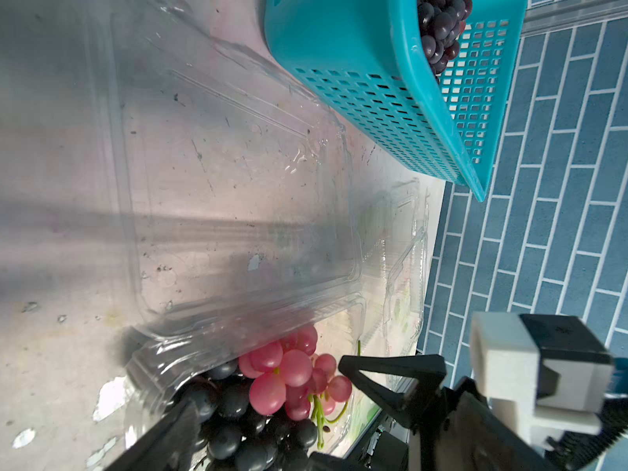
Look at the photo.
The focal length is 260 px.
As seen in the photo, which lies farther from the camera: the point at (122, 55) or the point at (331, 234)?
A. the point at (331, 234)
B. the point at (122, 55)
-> A
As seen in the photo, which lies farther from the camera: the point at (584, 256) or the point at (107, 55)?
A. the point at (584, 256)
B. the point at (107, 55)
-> A
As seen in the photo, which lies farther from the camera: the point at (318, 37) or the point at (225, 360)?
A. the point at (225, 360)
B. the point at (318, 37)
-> A
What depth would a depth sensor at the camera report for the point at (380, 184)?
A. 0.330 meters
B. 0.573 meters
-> A
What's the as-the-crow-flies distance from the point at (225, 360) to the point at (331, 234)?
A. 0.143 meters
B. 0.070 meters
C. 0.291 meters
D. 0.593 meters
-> A
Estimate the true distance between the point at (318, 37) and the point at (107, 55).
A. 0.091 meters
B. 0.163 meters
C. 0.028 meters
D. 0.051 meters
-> A
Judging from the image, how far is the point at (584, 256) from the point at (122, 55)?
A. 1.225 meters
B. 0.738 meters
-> B
